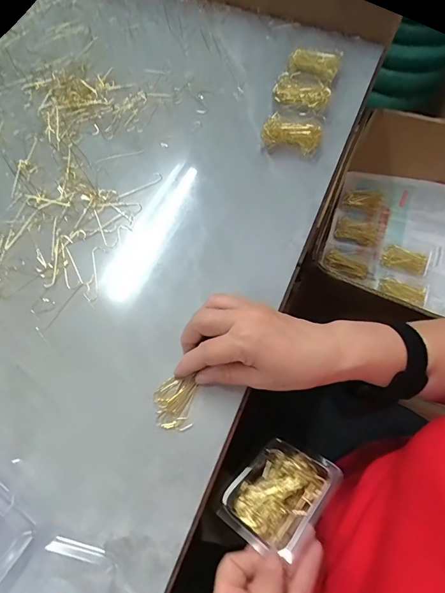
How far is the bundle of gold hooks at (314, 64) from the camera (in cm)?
50.5
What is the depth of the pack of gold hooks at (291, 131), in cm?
44.8
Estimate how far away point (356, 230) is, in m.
0.661
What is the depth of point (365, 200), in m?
0.673
